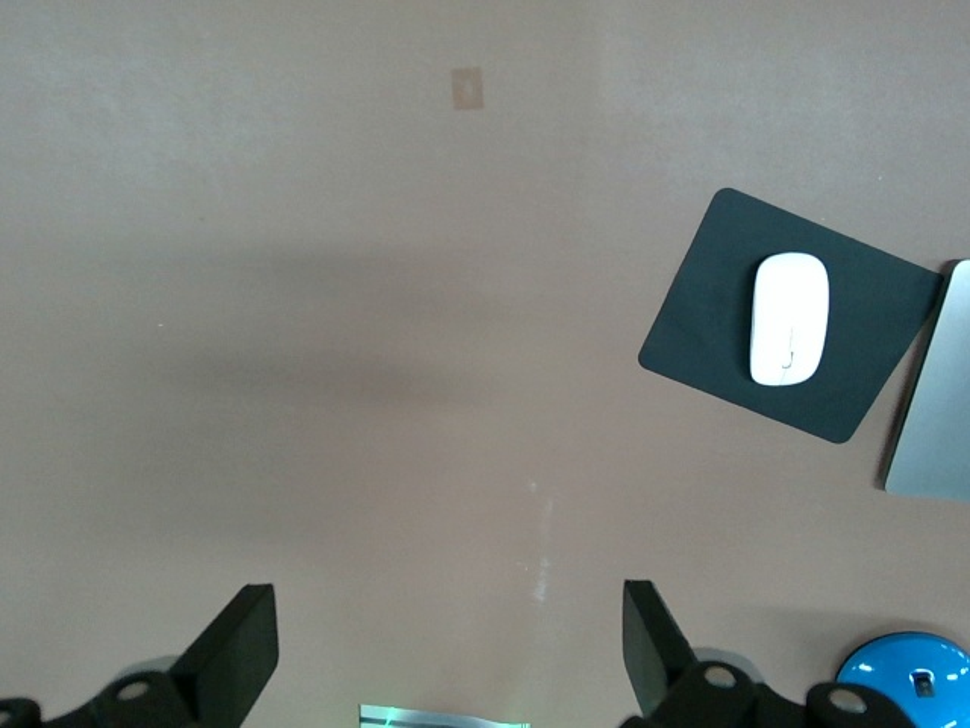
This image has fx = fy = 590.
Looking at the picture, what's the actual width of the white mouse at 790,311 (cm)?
5.9 cm.
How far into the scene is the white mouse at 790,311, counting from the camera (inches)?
18.6 in.
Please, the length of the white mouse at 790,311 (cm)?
10.9 cm.
